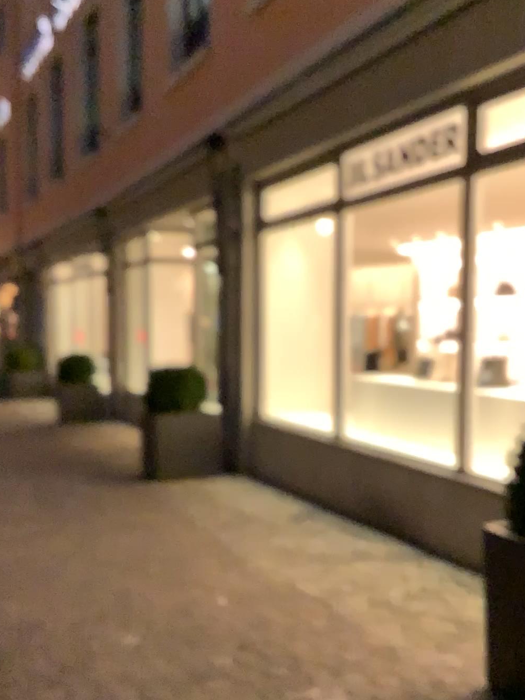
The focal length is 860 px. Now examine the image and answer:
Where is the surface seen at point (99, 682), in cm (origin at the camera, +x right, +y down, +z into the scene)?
(-61, 125, 321)

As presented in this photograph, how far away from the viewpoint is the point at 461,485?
457 cm

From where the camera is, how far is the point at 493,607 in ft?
9.14

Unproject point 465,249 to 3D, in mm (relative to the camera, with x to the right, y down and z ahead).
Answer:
(1103, -546, 4653)

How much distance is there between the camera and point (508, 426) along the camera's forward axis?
471 centimetres

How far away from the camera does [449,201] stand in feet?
15.7

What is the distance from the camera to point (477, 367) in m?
4.73

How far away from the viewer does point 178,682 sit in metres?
3.16

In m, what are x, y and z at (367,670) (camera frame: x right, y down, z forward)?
(0.40, 1.21, 3.19)

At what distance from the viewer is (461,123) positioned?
4.64 m

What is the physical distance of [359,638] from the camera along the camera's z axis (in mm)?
3517

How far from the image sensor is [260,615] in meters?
3.86
